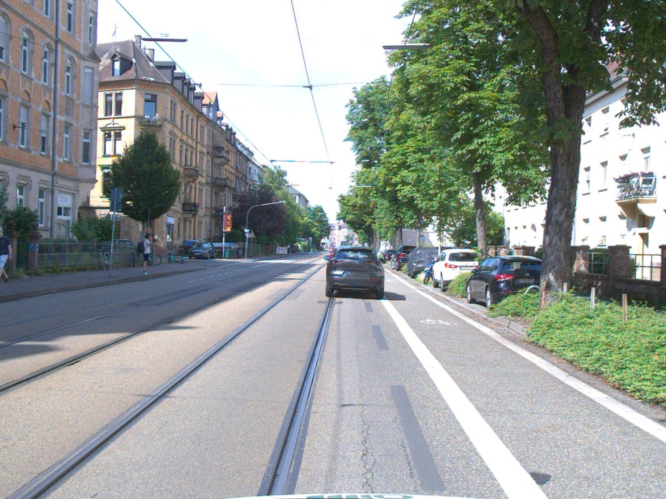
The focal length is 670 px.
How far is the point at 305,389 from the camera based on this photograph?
7185 mm

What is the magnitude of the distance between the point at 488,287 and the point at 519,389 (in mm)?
11106

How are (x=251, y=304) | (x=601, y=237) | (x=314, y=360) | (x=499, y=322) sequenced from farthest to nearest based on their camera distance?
(x=601, y=237), (x=251, y=304), (x=499, y=322), (x=314, y=360)

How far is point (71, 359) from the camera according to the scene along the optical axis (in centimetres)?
861

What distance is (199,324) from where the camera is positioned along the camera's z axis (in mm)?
12443

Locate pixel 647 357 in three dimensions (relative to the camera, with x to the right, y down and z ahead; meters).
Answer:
(3.75, 1.23, 8.08)

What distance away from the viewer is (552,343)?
10.9 metres

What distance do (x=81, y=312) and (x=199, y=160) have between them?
215 ft

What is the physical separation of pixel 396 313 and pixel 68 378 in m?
9.56

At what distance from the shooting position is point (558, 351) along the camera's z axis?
10.7m

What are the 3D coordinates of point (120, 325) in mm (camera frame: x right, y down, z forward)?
(-3789, 1291, 11958)

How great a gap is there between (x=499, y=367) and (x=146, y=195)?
1631 inches

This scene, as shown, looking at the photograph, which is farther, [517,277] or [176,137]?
[176,137]

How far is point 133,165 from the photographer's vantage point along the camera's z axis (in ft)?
156

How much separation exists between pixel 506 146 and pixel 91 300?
12838mm

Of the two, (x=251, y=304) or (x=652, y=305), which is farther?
(x=251, y=304)

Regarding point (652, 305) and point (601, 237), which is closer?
point (652, 305)

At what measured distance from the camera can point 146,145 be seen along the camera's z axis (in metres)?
48.8

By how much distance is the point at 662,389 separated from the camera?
735 centimetres

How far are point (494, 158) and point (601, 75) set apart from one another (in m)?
7.99

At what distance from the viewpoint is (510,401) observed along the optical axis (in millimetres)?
6834

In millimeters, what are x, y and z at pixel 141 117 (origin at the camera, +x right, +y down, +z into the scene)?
(-17720, -11682, 61850)

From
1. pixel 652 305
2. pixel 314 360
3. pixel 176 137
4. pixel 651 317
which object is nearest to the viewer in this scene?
pixel 314 360
